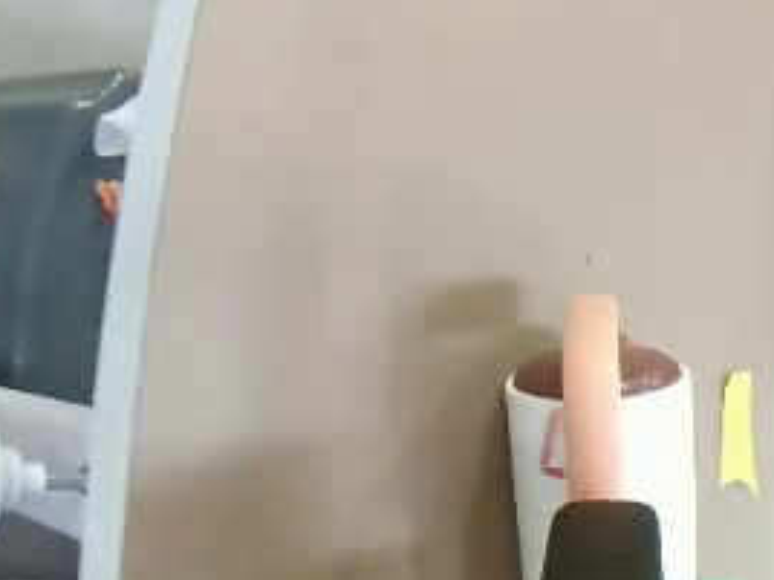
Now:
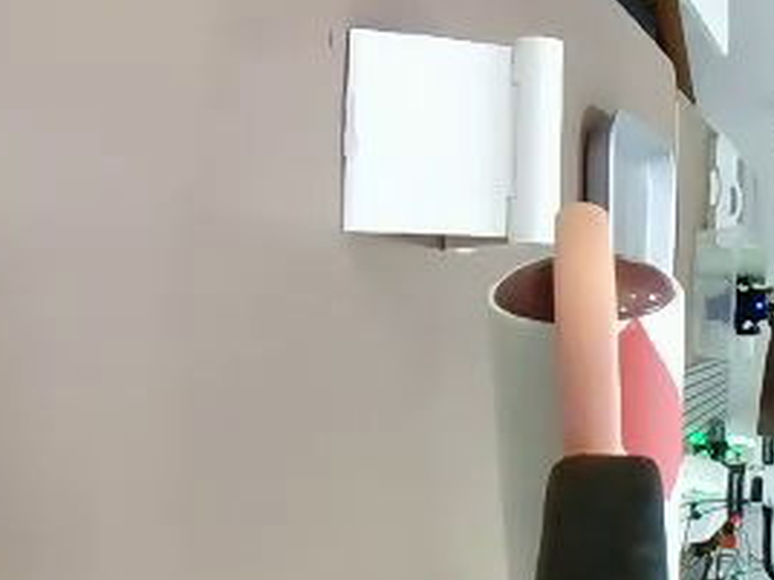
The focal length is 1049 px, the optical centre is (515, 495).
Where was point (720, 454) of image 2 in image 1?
out of view
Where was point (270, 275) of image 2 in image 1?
out of view
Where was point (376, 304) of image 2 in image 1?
out of view
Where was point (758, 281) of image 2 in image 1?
out of view
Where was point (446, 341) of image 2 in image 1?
out of view
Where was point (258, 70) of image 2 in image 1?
[762, 463]
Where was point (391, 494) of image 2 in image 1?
out of view
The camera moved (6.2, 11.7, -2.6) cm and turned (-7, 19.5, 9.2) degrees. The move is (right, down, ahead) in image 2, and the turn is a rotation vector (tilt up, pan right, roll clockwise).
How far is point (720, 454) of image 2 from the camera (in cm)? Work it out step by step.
In image 1: out of view, so can't triangulate
Depth ≈ 252.9 cm
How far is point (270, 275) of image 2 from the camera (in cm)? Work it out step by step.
In image 1: out of view, so can't triangulate
Depth ≈ 44.2 cm
